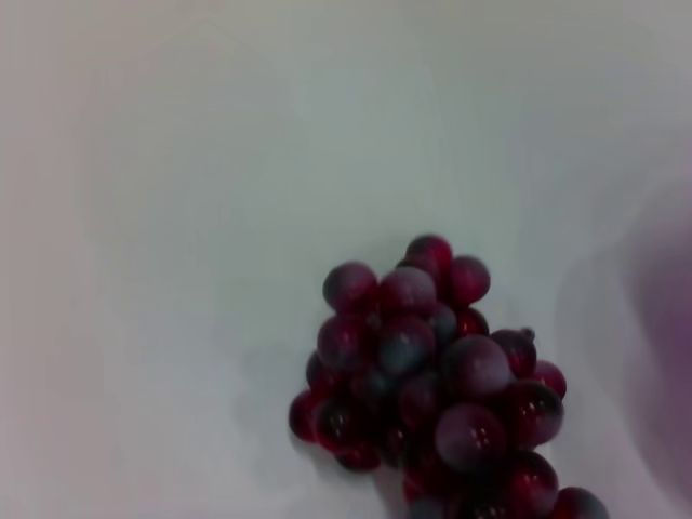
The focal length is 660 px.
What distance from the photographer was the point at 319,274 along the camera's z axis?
27.3cm

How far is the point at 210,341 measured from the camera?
258mm

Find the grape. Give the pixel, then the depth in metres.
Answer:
(433, 390), 0.192 metres

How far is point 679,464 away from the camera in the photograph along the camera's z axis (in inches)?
9.53

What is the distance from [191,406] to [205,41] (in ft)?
0.602

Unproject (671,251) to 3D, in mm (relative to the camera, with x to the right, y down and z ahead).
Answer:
(142, -5, 283)

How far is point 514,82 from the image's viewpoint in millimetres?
324

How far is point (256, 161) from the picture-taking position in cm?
29.8

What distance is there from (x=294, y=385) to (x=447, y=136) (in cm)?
13.7

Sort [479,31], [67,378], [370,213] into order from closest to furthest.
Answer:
[67,378] < [370,213] < [479,31]

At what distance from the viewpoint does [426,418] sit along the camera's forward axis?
19.1 centimetres

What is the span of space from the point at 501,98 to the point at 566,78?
0.119ft

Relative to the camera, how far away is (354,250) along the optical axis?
0.278 m

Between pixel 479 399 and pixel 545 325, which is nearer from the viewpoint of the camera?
pixel 479 399

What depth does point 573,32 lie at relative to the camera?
341 mm

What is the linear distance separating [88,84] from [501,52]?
202 millimetres

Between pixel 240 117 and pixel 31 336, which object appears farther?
pixel 240 117

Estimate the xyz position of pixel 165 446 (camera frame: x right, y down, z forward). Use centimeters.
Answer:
(-6.2, 6.6, 23.9)
